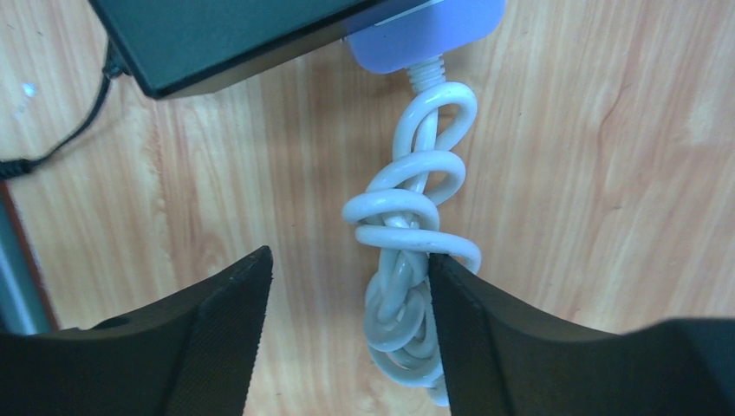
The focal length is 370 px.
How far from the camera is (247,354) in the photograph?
11.3 centimetres

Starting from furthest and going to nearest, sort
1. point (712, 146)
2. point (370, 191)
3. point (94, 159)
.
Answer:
point (712, 146) → point (94, 159) → point (370, 191)

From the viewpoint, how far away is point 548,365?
5.0 cm

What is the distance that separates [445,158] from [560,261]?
102mm

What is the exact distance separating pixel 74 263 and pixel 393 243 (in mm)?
145

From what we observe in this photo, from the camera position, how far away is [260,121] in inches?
5.83

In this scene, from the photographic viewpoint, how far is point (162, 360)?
0.216ft

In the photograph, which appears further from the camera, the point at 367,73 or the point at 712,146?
the point at 712,146

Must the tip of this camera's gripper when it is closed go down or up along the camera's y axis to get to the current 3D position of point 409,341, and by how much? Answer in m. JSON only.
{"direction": "down", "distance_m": 0.033}

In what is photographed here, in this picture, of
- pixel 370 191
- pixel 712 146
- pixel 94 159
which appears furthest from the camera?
pixel 712 146

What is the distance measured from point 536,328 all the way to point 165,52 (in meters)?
0.087

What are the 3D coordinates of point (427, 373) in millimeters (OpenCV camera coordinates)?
(25, 67, 148)

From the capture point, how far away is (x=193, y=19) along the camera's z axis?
6.7 cm

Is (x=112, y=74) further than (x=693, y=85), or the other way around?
(x=693, y=85)

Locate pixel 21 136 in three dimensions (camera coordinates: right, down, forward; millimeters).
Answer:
(-132, -27, 142)

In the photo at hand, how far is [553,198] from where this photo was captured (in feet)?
0.568

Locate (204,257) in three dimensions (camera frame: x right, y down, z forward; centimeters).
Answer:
(-7.2, 2.4, 16.9)

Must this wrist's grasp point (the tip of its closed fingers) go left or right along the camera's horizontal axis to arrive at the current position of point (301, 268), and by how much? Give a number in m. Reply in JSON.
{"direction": "left", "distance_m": 0.024}

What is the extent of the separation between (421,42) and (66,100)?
0.132 meters

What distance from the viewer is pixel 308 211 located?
16.4cm

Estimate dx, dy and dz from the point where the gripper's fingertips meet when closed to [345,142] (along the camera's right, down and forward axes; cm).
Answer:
(-0.2, -4.6, 0.5)

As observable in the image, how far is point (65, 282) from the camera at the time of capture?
0.548 feet

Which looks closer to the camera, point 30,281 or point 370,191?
point 370,191

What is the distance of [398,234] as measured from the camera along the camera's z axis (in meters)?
0.122

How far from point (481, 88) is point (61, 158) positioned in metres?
0.170

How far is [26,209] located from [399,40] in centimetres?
16.4

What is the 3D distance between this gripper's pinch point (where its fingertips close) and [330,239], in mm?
24
